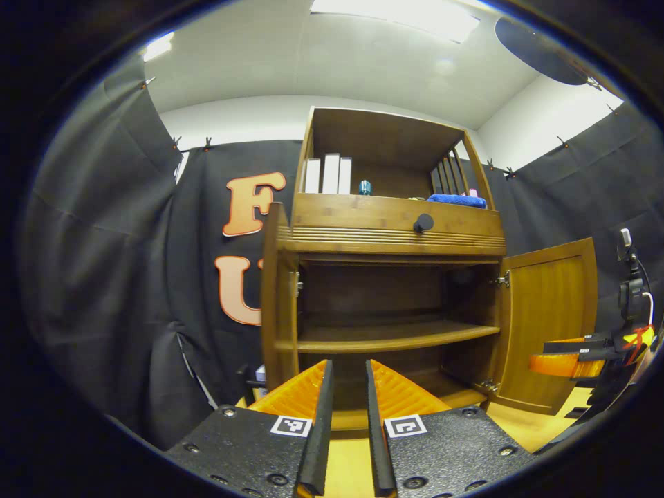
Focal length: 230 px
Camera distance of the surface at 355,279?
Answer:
Around 75.6cm.
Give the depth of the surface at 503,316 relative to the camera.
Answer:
Estimated at 42.8cm.
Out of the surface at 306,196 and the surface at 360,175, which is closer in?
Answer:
Going with the surface at 306,196.
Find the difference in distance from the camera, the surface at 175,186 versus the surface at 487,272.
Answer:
by 32.8cm
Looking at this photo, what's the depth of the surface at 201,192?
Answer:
The camera is 88.4cm from the surface at 201,192.
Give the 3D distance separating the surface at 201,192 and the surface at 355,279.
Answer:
It comes to 82.4cm.
